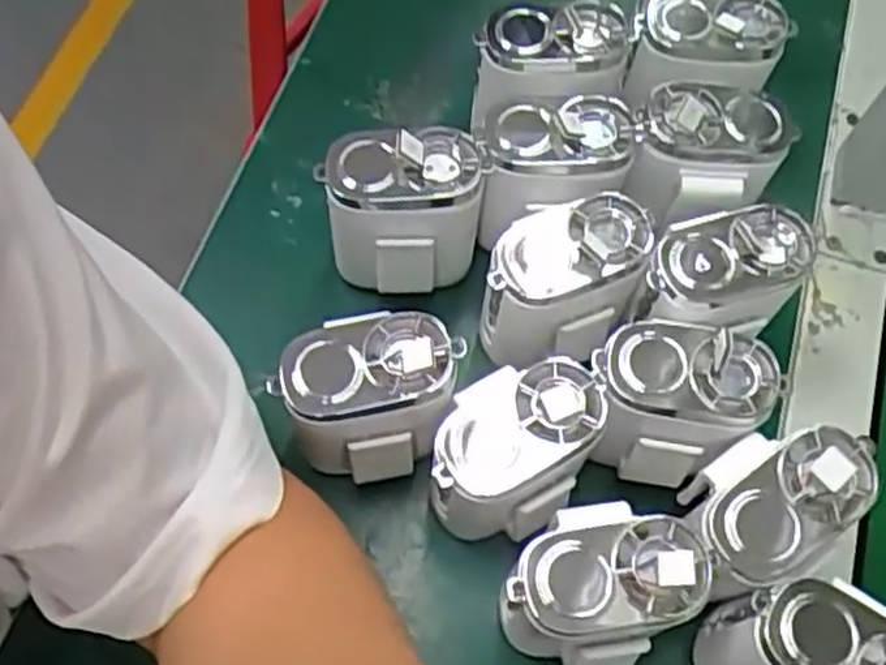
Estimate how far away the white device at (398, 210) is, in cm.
40.7
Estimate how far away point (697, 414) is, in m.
0.355
